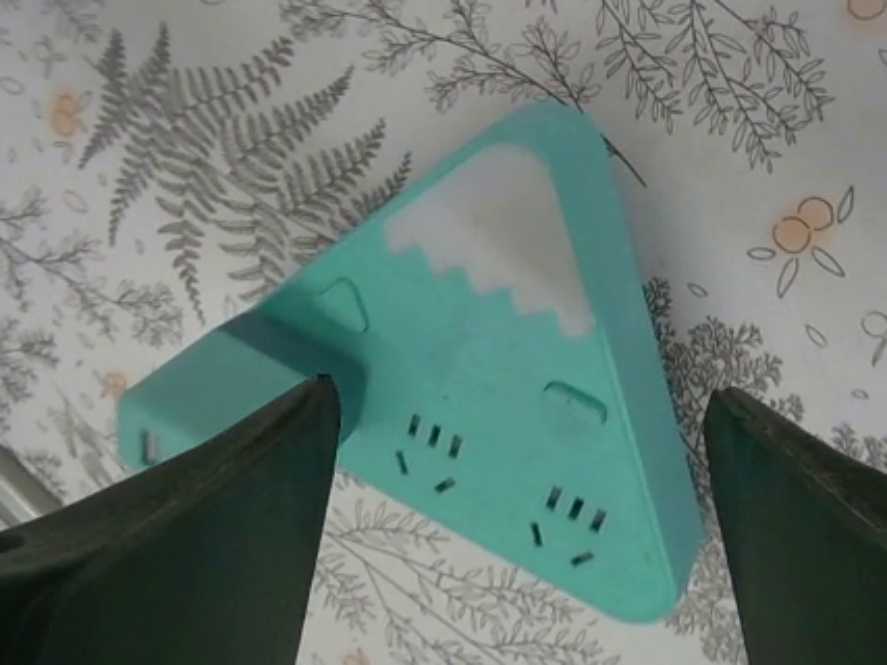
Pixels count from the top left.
[request] Check: the teal plastic socket strip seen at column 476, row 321 lies to the left of the end effector? Yes or no?
[reply] yes
[request] From the tips of the fingers, how far forward along the approach axis is the teal plastic socket strip?
[reply] about 0.043 metres
